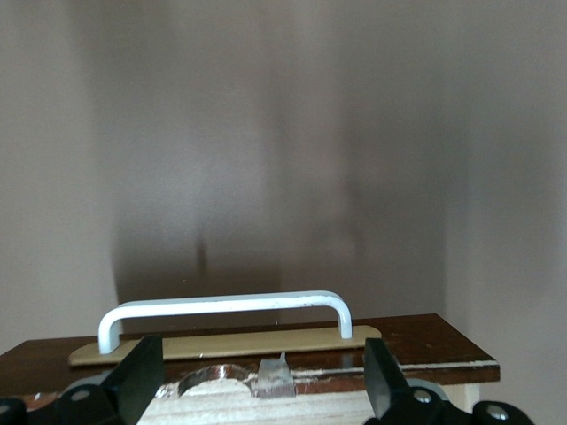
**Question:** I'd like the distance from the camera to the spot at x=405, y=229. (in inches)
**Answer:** approximately 14.5 inches

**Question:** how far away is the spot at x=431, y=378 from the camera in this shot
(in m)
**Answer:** approximately 0.200 meters

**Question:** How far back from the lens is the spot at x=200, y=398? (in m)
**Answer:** approximately 0.211 meters

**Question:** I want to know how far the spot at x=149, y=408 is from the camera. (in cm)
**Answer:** approximately 21.6 centimeters

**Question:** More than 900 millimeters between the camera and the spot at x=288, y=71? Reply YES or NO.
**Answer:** NO

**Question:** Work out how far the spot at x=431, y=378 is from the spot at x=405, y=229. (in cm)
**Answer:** approximately 19.1 centimeters

